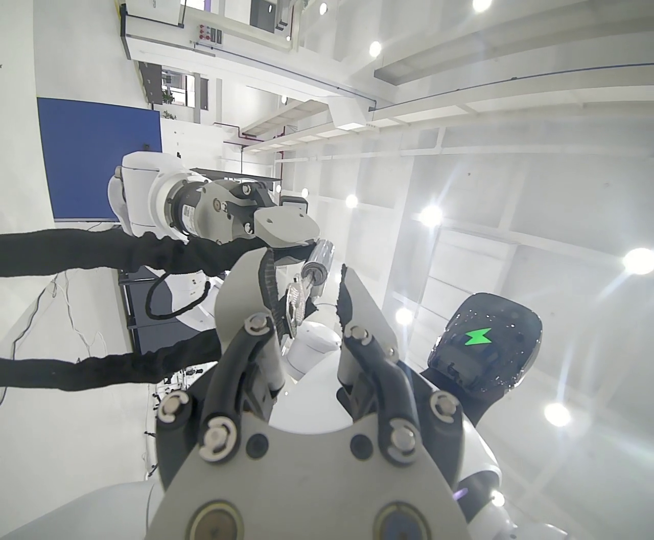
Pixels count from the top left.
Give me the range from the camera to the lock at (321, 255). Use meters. Looks like 0.173m.
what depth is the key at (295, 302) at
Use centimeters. 12.4cm, roughly.
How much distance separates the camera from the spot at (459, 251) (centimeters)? 468.1cm or so.
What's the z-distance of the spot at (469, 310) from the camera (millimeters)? Somewhere near 508mm.
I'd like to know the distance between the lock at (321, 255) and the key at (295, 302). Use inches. Close to 2.3in.
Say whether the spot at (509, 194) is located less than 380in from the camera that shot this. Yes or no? Yes
